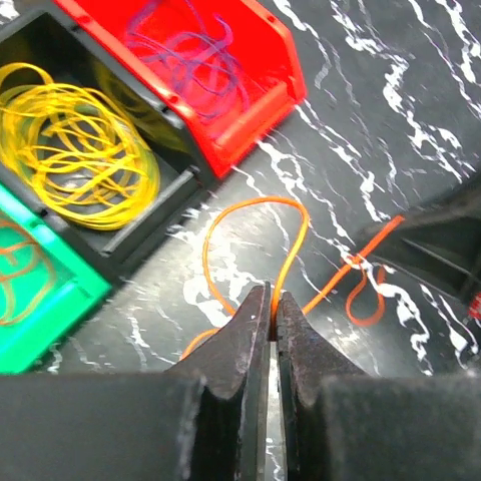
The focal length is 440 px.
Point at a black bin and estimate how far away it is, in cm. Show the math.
Position in the image: (43, 40)
Edges: (12, 190), (124, 69)
Apparent size = √((124 - 12)² + (190 - 69)²) = 165 px
True size ≈ 11.8 cm
Distance from the camera = focal length × true size / apparent size = 440 × 11.8 / 165 = 31.5 cm
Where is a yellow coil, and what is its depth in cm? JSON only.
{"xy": [69, 144], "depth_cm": 36.0}
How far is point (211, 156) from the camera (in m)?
0.35
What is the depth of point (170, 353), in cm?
36.0
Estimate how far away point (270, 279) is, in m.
0.39
